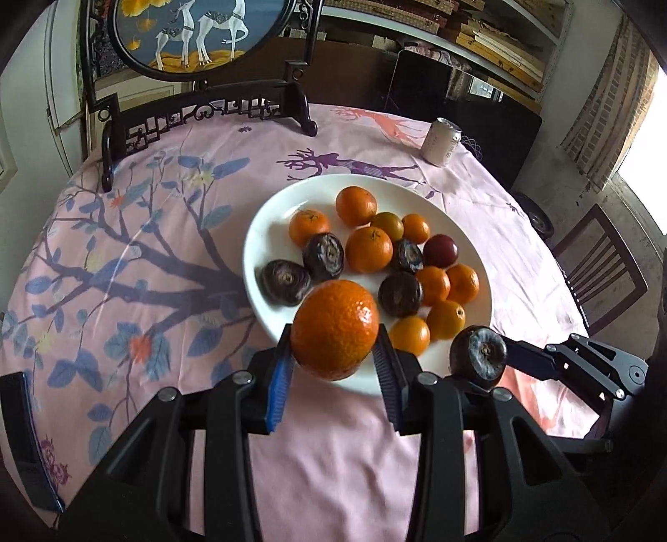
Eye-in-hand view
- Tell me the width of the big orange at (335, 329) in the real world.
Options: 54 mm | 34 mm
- 34 mm
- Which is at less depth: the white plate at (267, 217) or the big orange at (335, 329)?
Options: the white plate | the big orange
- the big orange
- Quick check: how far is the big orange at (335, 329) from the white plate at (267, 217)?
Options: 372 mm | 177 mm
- 177 mm
